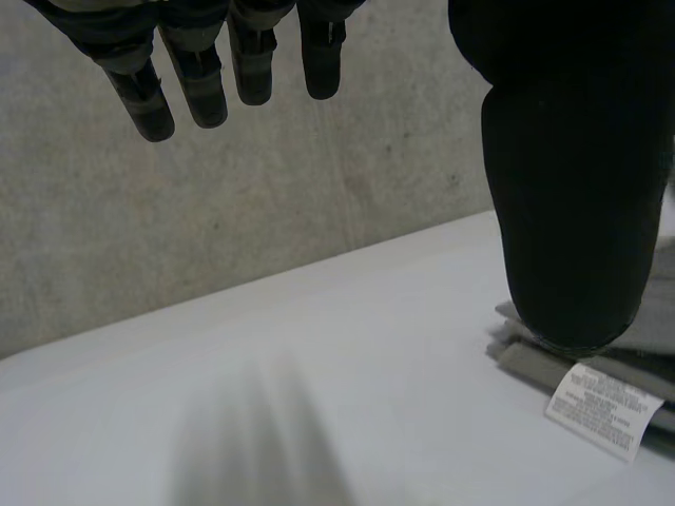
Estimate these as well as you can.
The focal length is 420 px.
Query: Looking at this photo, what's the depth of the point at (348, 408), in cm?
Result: Looks like 27.9 cm.
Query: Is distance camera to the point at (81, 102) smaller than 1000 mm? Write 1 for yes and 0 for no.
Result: 1
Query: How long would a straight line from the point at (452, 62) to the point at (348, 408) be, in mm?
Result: Just about 644 mm.
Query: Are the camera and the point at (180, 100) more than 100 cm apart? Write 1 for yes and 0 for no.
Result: 0
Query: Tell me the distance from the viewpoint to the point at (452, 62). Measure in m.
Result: 0.711 m or so.
